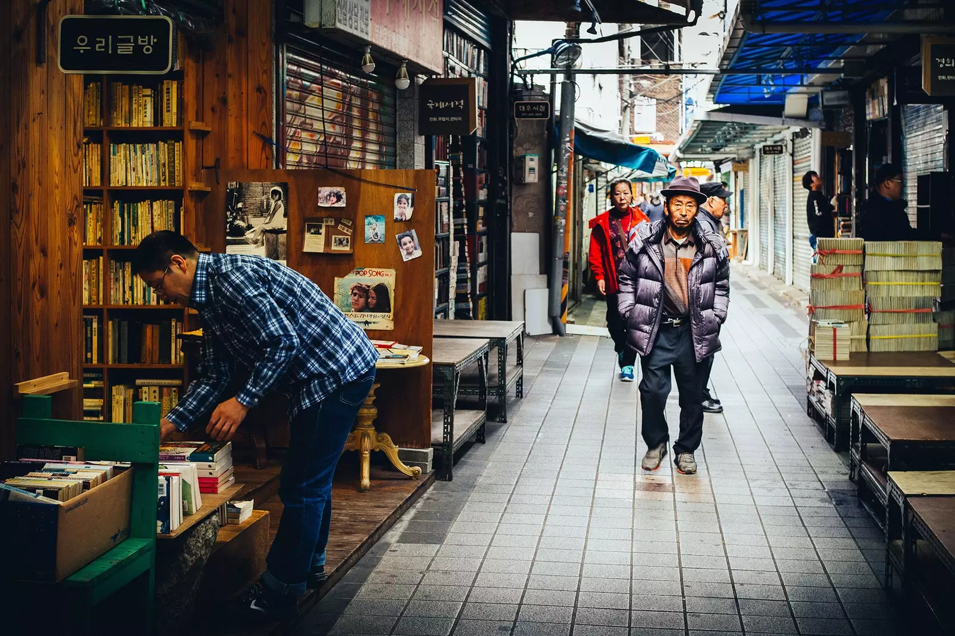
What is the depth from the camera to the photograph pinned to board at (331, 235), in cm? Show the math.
Edges: (303, 235), (353, 235)
Physical size across the line of sight: about 31.9 cm
Size in pixels = 353 - 303 = 50 px
Focal length: about 1020 px
Distance = focal length * physical size / size in pixels = 1020 * 31.9 / 50 = 650.8 cm
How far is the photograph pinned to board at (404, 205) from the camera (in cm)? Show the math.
Edges: (403, 192), (403, 221)
Physical size across the line of sight: about 18.6 cm
Size in pixels = 221 - 192 = 29 px
Distance = focal length * physical size / size in pixels = 1020 * 18.6 / 29 = 654.2 cm
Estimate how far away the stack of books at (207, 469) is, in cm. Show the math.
Edges: (159, 460), (232, 460)
Physical size across the line of sight: about 32.9 cm
Size in pixels = 232 - 159 = 73 px
Distance = focal length * physical size / size in pixels = 1020 * 32.9 / 73 = 459.7 cm
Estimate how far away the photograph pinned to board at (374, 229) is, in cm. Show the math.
Edges: (375, 214), (375, 243)
Physical size across the line of sight: about 18.7 cm
Size in pixels = 243 - 214 = 29 px
Distance = focal length * physical size / size in pixels = 1020 * 18.7 / 29 = 657.7 cm
